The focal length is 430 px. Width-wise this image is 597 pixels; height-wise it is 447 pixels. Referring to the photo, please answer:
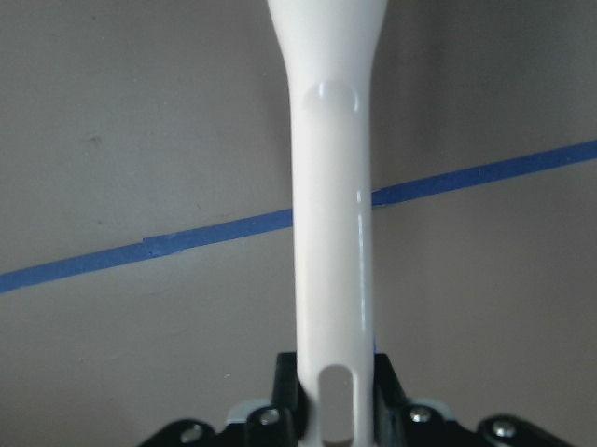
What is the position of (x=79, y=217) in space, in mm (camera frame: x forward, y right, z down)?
(209, -109, -1)

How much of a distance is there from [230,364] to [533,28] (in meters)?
0.232

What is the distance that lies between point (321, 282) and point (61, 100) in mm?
145

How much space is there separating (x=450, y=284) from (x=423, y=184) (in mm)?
63

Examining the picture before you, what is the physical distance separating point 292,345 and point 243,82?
14.6 cm

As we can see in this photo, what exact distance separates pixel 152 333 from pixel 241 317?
4.9 centimetres

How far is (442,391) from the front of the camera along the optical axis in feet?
0.888

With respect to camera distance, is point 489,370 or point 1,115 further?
point 489,370

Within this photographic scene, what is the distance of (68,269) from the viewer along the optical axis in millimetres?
219

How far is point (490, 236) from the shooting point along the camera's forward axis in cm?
23.3

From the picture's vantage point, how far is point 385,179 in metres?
0.216

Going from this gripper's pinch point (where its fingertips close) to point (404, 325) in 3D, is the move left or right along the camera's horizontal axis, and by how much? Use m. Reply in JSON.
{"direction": "right", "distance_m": 0.047}

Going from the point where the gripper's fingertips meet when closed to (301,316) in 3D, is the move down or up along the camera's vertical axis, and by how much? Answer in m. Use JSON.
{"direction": "up", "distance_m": 0.030}

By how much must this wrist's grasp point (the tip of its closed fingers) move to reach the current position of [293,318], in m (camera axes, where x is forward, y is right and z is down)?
(0.081, -0.017, -0.006)

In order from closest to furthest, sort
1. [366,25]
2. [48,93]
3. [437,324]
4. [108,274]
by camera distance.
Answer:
[366,25]
[48,93]
[108,274]
[437,324]

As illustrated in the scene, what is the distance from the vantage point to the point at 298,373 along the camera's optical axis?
14.0 cm

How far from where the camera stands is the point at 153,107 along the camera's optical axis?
193 millimetres

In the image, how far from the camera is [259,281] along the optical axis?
0.757 feet

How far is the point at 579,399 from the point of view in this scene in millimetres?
284

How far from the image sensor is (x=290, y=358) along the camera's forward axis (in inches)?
5.99

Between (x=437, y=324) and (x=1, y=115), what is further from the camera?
(x=437, y=324)

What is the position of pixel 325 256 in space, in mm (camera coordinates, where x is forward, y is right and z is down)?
(131, 6, 11)

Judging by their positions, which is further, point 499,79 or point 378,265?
point 378,265

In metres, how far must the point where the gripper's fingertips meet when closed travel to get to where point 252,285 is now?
0.085

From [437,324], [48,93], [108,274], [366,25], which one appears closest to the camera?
[366,25]

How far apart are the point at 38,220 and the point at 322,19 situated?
16.8 cm

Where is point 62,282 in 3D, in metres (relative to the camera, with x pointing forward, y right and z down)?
(0.221, -0.124, 0.032)
